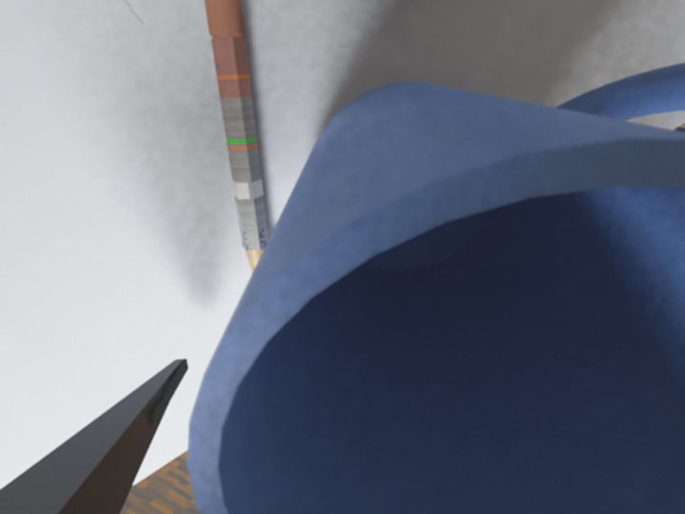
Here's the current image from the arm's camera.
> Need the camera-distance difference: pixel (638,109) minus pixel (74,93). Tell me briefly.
Estimated -3.8 centimeters.
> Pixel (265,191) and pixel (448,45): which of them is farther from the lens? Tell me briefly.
Pixel (265,191) is further.
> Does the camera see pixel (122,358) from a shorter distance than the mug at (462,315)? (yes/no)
no
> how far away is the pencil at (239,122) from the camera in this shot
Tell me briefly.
12.2 centimeters or so.
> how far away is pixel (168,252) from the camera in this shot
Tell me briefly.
Maybe 15.3 centimeters.
